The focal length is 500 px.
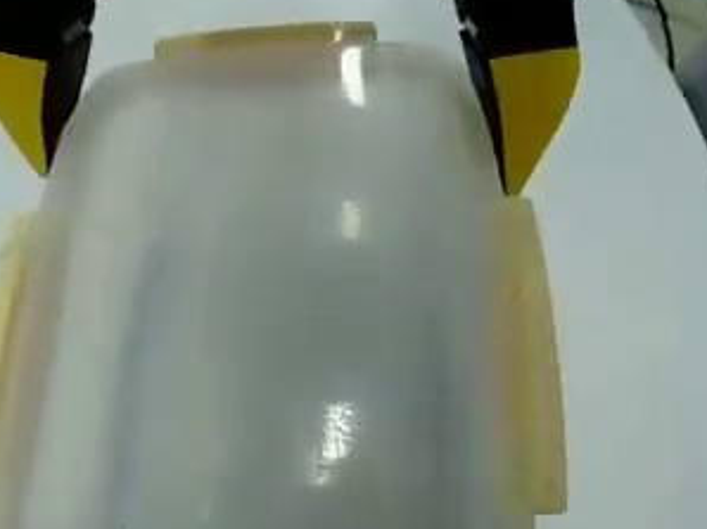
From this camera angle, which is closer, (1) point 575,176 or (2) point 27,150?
(2) point 27,150

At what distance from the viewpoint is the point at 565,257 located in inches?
7.22

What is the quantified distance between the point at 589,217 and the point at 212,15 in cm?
21.4

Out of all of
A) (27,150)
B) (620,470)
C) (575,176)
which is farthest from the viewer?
(575,176)

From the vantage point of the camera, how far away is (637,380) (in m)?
0.162

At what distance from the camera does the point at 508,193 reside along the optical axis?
13.3cm

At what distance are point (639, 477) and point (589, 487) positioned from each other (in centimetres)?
2.2

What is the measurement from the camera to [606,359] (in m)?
0.166

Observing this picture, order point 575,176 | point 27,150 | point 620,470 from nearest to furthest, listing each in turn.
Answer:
point 27,150 < point 620,470 < point 575,176

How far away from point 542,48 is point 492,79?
14mm

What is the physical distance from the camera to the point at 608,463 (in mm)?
149

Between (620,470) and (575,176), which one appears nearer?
(620,470)

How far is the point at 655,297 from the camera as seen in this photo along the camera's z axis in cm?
17.8

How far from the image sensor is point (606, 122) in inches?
8.65

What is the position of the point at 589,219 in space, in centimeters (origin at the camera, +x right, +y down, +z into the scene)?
(9.8, -2.2, 19.2)

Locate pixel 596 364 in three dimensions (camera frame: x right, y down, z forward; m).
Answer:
(0.089, 0.031, 0.165)

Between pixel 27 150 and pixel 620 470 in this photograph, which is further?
pixel 620 470

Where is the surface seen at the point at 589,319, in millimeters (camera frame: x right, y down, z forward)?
(88, 16, 172)

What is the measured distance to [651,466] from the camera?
0.148m

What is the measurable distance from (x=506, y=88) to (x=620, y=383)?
115 millimetres

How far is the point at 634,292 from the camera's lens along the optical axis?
17.8cm

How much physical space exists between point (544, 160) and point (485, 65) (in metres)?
0.116

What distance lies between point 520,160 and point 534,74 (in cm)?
2.6
